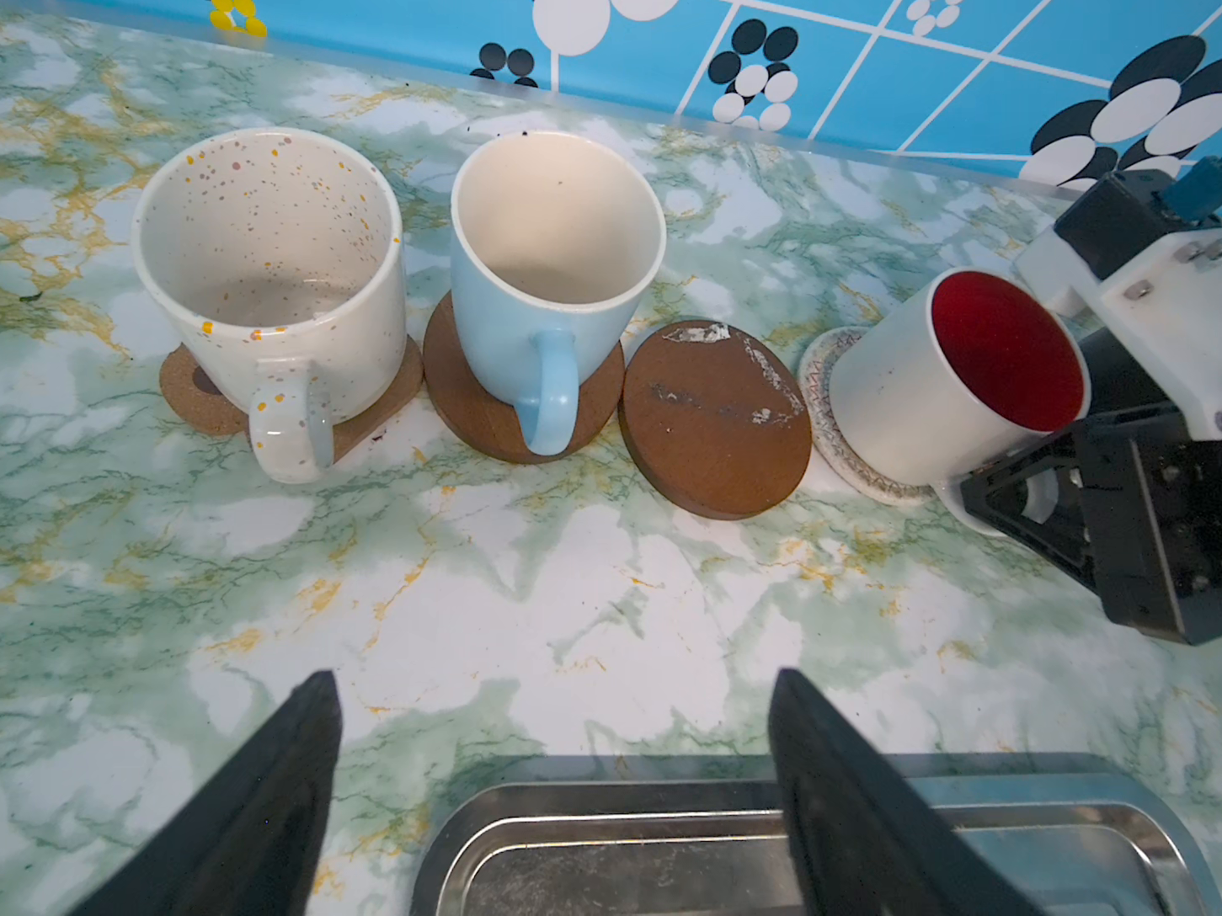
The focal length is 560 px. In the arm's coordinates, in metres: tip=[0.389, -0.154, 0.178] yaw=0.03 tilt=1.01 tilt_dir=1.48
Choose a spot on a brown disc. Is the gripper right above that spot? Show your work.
Brown disc: at (477, 418)
Where the gripper would land: (468, 718)
Offset right in the picture ~ -0.005 m
Offset up in the picture ~ 0.123 m
Picture right, in the arm's axes = (cos(yaw), sin(yaw)) = (cos(0.03), sin(0.03)) = (1.000, 0.030)
Picture up, in the arm's axes = (-sin(yaw), cos(yaw)) = (-0.030, 1.000)
Move = offset right * picture right + offset up * picture up = -0.005 * (1.000, 0.030) + 0.123 * (-0.030, 1.000) = (-0.009, 0.123) m
New position = tip + move = (0.389, -0.154) + (-0.009, 0.123) = (0.380, -0.031) m
Length of the move = sqrt((-0.009)**2 + 0.123**2) = 0.123 m
Lined up (within 0.02 m)? 0.123 >= 0.02, so no
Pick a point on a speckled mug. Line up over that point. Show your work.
Speckled mug: at (269, 273)
Where the gripper would land: (468, 718)
Offset right in the picture ~ -0.113 m
Offset up in the picture ~ 0.177 m
Picture right, in the arm's axes = (cos(yaw), sin(yaw)) = (cos(0.03), sin(0.03)) = (1.000, 0.030)
Picture up, in the arm's axes = (-sin(yaw), cos(yaw)) = (-0.030, 1.000)
Move = offset right * picture right + offset up * picture up = -0.113 * (1.000, 0.030) + 0.177 * (-0.030, 1.000) = (-0.118, 0.174) m
New position = tip + move = (0.389, -0.154) + (-0.118, 0.174) = (0.271, 0.020) m
Length of the move = sqrt((-0.118)**2 + 0.174**2) = 0.210 m
Lined up already (within 0.02 m)? 0.210 >= 0.02, so no
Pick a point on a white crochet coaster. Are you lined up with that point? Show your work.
White crochet coaster: at (821, 382)
Where the gripper would land: (468, 718)
Offset right in the picture ~ 0.193 m
Offset up in the picture ~ 0.160 m
Picture right, in the arm's axes = (cos(yaw), sin(yaw)) = (cos(0.03), sin(0.03)) = (1.000, 0.030)
Picture up, in the arm's axes = (-sin(yaw), cos(yaw)) = (-0.030, 1.000)
Move = offset right * picture right + offset up * picture up = 0.193 * (1.000, 0.030) + 0.160 * (-0.030, 1.000) = (0.188, 0.166) m
New position = tip + move = (0.389, -0.154) + (0.188, 0.166) = (0.577, 0.012) m
Length of the move = sqrt(0.188**2 + 0.166**2) = 0.251 m
Lined up (within 0.02 m)? 0.251 >= 0.02, so no
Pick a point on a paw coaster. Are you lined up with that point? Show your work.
Paw coaster: at (194, 395)
Where the gripper would land: (468, 718)
Offset right in the picture ~ -0.139 m
Offset up in the picture ~ 0.125 m
Picture right, in the arm's axes = (cos(yaw), sin(yaw)) = (cos(0.03), sin(0.03)) = (1.000, 0.030)
Picture up, in the arm's axes = (-sin(yaw), cos(yaw)) = (-0.030, 1.000)
Move = offset right * picture right + offset up * picture up = -0.139 * (1.000, 0.030) + 0.125 * (-0.030, 1.000) = (-0.143, 0.121) m
New position = tip + move = (0.389, -0.154) + (-0.143, 0.121) = (0.246, -0.033) m
Length of the move = sqrt((-0.143)**2 + 0.121**2) = 0.187 m
Lined up (within 0.02 m)? 0.187 >= 0.02, so no
